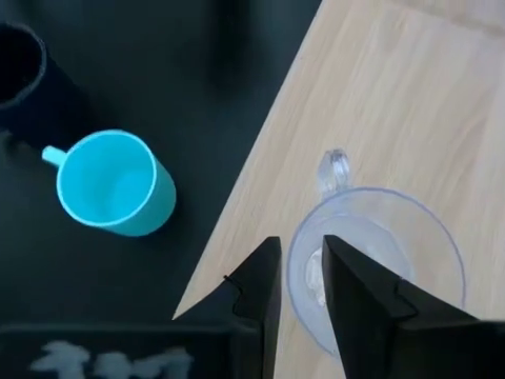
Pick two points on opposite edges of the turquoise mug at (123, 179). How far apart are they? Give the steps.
Physical size ≈ 8.8 cm
Endpoints: (62, 204), (161, 164)
Apparent size = sqrt((161 - 62)^2 + (204 - 164)^2) = 107 px
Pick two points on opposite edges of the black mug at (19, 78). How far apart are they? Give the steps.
Physical size ≈ 10.6 cm
Endpoints: (10, 131), (28, 28)
Apparent size = sqrt((28 - 10)^2 + (131 - 28)^2) = 105 px
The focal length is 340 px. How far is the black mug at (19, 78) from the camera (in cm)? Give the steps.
Depth = focal length * physical size / apparent size = 340 * 10.6 / 105 = 34.3 cm
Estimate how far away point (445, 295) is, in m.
0.22
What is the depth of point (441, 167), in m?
0.24
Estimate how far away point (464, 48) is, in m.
0.27
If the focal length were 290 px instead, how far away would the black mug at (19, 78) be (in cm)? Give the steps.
Depth = focal length * physical size / apparent size = 290 * 10.6 / 105 = 29.3 cm
